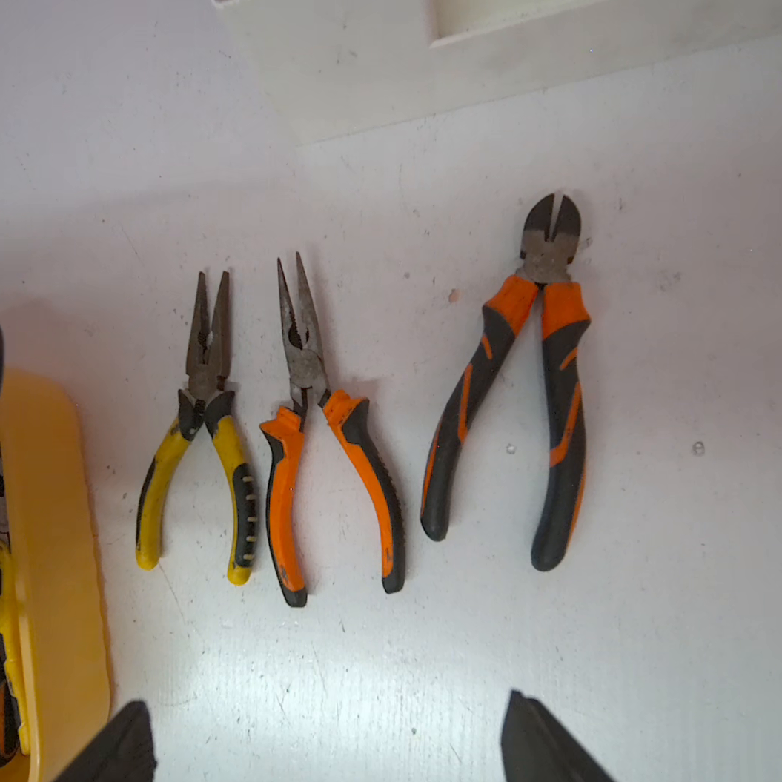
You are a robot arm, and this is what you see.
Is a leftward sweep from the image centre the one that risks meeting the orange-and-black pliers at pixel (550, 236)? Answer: No
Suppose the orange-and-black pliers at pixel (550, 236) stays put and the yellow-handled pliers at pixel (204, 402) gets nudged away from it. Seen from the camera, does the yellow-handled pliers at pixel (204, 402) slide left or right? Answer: Left
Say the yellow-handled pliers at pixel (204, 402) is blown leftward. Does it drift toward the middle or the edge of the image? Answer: The edge
